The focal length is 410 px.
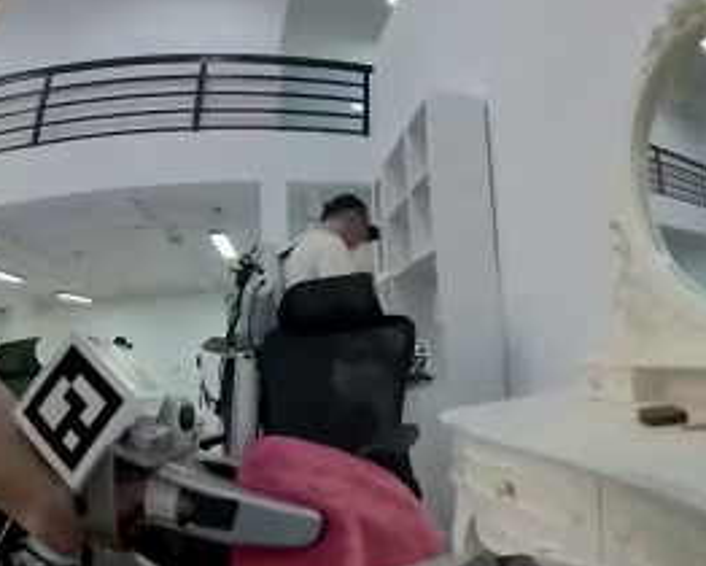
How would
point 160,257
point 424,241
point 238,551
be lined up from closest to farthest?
point 238,551 < point 424,241 < point 160,257

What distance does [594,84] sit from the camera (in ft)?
3.253

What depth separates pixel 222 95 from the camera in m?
4.028

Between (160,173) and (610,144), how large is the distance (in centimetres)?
375.3

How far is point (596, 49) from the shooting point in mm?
975

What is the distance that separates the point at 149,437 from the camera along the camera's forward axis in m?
0.233

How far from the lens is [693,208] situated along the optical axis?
667mm

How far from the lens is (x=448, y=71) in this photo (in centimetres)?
210.4

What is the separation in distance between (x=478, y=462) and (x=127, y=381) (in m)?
0.647

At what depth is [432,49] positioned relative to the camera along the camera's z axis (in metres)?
2.373

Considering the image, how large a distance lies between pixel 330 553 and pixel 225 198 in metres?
4.238

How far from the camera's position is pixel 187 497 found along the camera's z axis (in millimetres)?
222

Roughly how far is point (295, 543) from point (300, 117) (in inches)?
166.49

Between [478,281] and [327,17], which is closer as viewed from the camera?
[478,281]

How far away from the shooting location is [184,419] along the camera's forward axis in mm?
276

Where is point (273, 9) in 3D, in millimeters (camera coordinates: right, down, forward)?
(-1002, -2916, 4336)

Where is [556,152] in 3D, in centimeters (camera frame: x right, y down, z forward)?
(61.1, -44.1, 117.6)

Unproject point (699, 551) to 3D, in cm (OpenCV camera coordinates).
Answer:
(31.6, 25.7, 23.7)

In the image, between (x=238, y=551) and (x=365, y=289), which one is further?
(x=365, y=289)

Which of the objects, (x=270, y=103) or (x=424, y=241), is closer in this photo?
(x=424, y=241)

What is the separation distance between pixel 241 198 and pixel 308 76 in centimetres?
134.1

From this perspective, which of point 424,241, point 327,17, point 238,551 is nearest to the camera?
point 238,551

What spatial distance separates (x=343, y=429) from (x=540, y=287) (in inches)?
31.67
